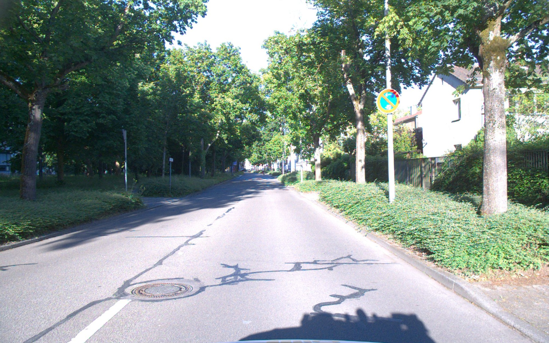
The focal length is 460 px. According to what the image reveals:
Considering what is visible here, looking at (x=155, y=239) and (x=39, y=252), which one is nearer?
(x=39, y=252)

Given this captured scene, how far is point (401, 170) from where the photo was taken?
87.6 ft

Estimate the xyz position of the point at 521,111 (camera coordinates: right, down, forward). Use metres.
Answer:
(14.68, -3.30, 27.94)

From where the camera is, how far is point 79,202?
1466 cm

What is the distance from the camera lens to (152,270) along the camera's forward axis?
7.14 m

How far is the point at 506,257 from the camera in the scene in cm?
633

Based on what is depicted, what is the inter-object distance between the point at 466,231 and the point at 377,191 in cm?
633

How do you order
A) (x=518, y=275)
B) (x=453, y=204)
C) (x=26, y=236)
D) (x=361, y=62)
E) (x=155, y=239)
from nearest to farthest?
(x=518, y=275) → (x=453, y=204) → (x=155, y=239) → (x=26, y=236) → (x=361, y=62)

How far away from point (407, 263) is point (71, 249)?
6850 mm

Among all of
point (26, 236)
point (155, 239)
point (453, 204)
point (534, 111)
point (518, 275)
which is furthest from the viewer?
point (534, 111)

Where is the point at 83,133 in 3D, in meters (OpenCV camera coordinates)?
(-12.24, -2.12, 28.85)

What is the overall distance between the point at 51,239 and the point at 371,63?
40.6 feet

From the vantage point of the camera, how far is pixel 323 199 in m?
20.4

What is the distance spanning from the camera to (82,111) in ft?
95.5

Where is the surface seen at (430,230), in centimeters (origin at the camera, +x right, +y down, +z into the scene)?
(259, 101, 790)

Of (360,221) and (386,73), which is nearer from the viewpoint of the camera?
(360,221)

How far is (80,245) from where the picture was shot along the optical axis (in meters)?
10.2

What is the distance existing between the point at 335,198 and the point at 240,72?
3554 centimetres

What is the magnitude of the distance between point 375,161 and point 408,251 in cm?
2478

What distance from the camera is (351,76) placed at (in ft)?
65.4

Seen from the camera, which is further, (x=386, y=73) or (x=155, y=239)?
(x=386, y=73)

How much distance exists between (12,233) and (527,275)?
10.4 m

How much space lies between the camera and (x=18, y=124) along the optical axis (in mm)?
33798
